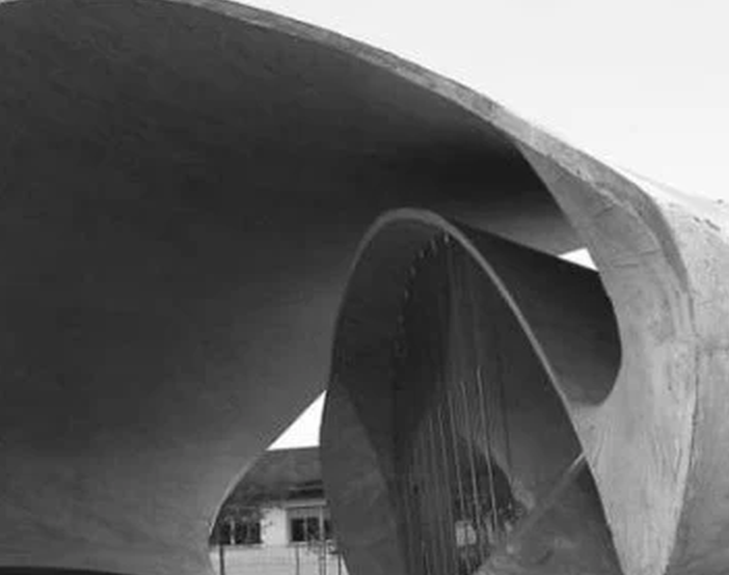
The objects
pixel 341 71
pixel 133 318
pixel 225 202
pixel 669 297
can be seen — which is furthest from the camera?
pixel 133 318

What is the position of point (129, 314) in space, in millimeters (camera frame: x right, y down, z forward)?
(-3731, 428, 24640)

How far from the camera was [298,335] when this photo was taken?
2633 centimetres

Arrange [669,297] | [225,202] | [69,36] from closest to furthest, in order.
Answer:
[669,297], [69,36], [225,202]

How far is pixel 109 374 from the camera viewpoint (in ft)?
85.6

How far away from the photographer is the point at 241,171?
18.9 metres

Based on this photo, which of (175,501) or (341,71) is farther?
(175,501)

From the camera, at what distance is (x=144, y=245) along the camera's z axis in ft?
73.7

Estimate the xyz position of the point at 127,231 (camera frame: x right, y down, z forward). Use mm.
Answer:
(-3358, -794, 22027)

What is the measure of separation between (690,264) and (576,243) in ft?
41.2

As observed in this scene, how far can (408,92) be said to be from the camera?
42.9 ft

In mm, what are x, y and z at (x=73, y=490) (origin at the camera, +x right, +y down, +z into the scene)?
(-5115, 3577, 27118)

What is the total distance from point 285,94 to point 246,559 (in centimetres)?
3483

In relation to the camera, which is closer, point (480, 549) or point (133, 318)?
point (480, 549)

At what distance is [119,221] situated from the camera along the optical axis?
854 inches

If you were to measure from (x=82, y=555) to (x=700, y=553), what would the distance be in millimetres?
18872

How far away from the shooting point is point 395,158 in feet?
53.7

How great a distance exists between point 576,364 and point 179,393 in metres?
15.5

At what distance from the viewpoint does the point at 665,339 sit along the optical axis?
986cm

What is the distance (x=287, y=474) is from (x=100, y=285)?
36248 millimetres

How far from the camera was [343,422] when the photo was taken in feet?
69.0

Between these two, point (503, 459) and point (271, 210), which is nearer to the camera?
point (503, 459)

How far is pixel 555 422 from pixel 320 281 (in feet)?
25.1
